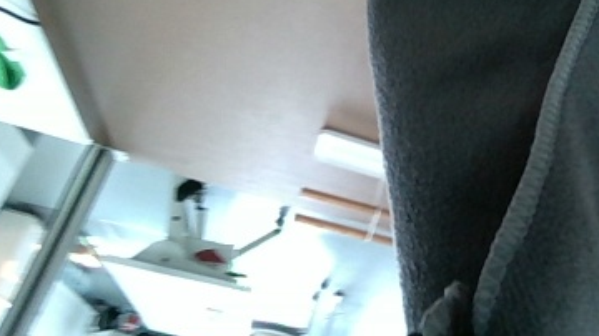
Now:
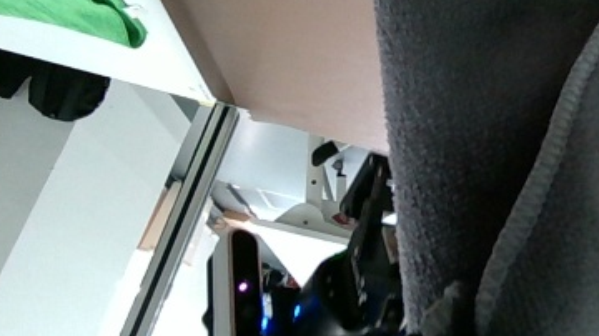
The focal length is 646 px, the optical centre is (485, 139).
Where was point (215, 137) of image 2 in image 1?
[91, 176]
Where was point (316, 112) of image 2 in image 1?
[199, 159]
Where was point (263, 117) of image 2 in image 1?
[142, 160]
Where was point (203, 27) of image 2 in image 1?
[93, 77]
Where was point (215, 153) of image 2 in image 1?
[88, 196]
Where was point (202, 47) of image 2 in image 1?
[86, 94]
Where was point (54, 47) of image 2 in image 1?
out of view
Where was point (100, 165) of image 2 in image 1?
out of view
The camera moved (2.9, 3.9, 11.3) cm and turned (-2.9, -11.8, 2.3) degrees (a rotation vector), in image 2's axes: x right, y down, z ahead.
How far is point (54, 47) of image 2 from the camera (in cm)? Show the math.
Same point in image 1: out of view, so can't triangulate
Depth by eye ≈ 114.8 cm
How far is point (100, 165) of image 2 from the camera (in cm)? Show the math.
Same point in image 1: out of view, so can't triangulate
Depth by eye ≈ 257.4 cm
